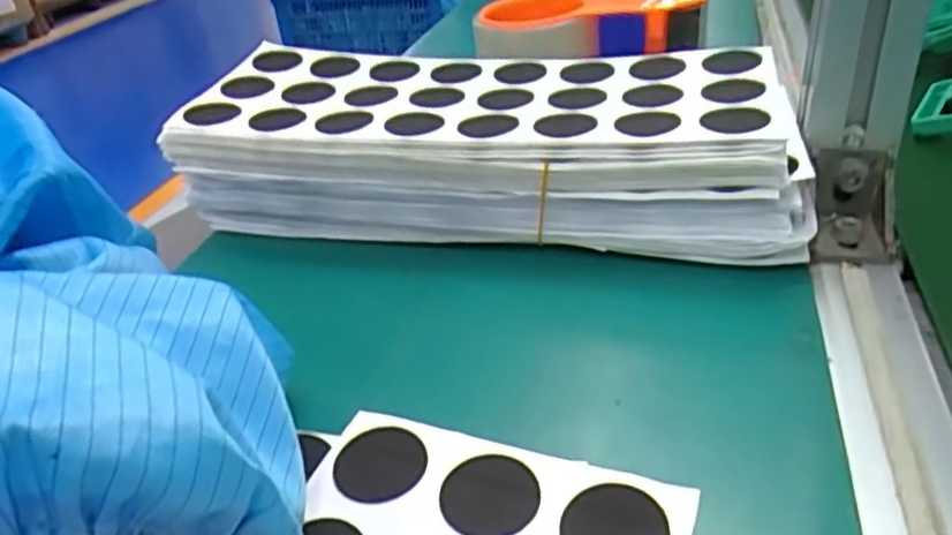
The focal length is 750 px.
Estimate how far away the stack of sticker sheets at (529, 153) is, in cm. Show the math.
Opposite edges: (158, 149), (805, 157)
Real span ≈ 34.1 cm
Apparent span = √((805 − 158)² + (157 − 149)²) = 647 px
Depth = focal length × real span / apparent span = 750 × 34.1 / 647 = 39.5 cm
